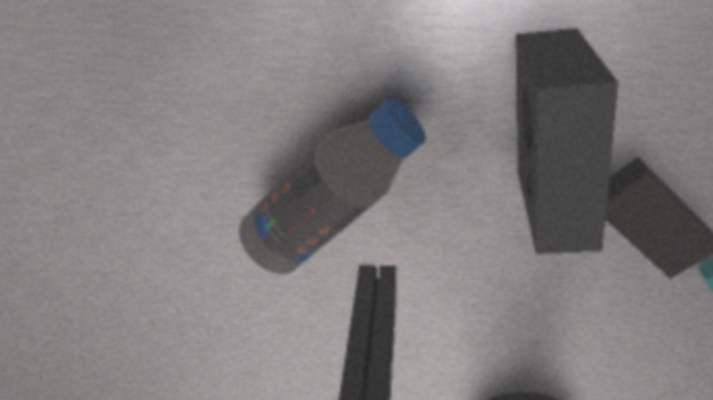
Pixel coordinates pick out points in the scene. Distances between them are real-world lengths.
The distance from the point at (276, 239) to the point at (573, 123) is 0.172 m.
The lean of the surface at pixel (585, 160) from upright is 90°.
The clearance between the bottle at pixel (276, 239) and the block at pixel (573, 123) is 0.050 m.
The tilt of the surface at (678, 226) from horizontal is 0°.
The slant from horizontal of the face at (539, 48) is 90°.
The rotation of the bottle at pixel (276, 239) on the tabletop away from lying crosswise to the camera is 49°.
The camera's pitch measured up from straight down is 36°.
